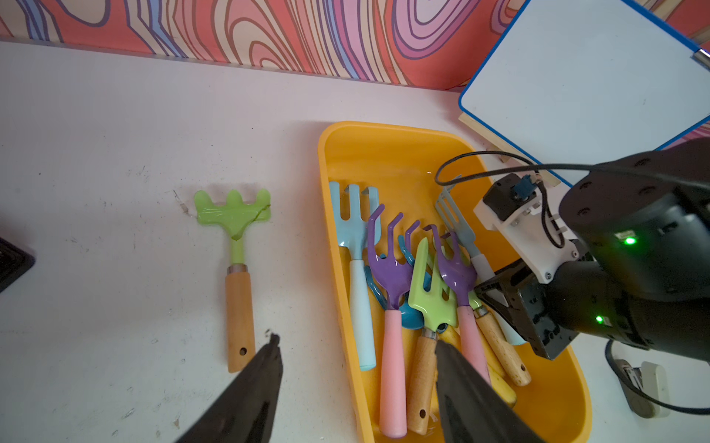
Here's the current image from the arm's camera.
what is distance of the wooden handle located at [240, 314] to the camera
Use centimeters. A rough figure will do. I'd estimate 22 centimetres.
what is distance of the spot at pixel [629, 67] to the camera
Use centimeters. A rough figure will do. I'd estimate 35 centimetres.
what is distance of the yellow-orange storage box located at [392, 153] to the camera
Use centimeters. A rough figure will do. I'd estimate 36 centimetres.
